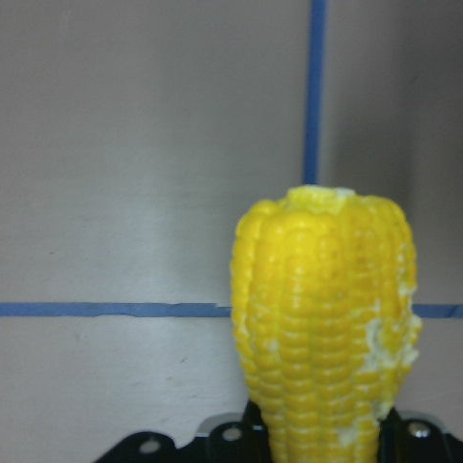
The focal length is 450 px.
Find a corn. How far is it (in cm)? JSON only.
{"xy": [323, 267], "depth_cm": 11.1}
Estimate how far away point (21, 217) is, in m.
0.297
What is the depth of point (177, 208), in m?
0.297
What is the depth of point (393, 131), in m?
0.289
